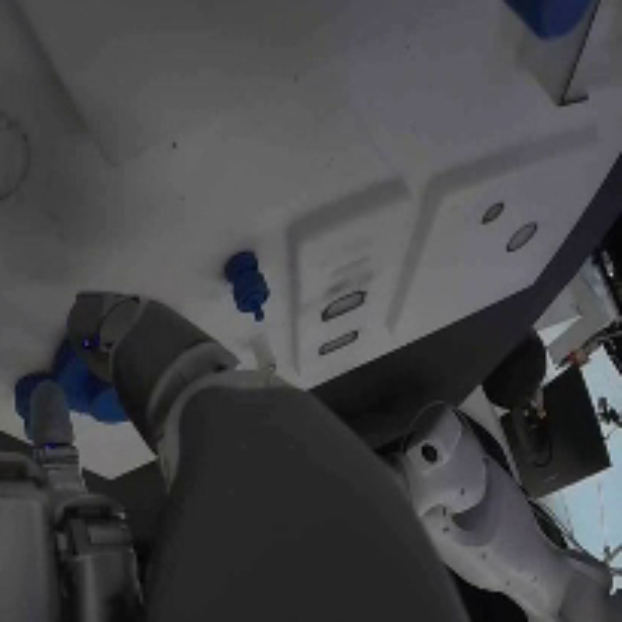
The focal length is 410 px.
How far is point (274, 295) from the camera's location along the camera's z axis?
195mm

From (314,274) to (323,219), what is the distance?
2.4cm

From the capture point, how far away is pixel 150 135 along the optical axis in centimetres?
9.3

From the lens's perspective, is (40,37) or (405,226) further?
(405,226)

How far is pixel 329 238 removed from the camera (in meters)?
0.170

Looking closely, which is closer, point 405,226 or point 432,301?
point 405,226

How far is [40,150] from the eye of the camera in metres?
0.089

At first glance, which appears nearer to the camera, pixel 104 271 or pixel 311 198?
pixel 104 271

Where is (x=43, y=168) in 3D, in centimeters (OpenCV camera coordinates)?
(-6.7, -3.5, 9.2)

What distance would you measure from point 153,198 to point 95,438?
16.1cm

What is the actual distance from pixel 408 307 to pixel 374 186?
10.4cm

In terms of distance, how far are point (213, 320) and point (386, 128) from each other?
100mm

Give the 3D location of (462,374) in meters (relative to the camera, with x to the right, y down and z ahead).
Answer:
(0.198, 0.056, 0.532)

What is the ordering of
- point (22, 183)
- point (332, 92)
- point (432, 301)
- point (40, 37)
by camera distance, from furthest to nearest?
point (432, 301)
point (332, 92)
point (22, 183)
point (40, 37)

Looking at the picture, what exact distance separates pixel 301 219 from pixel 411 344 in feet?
0.682

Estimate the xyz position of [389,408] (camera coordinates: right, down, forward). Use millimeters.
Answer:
(98, 90, 504)

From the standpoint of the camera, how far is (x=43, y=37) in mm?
63

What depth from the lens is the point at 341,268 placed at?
0.191 meters

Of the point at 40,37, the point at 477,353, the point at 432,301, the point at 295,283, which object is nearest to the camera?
the point at 40,37

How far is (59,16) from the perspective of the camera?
0.202 feet

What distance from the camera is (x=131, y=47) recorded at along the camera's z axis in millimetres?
74

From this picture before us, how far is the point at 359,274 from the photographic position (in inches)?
7.95

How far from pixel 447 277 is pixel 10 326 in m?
0.233
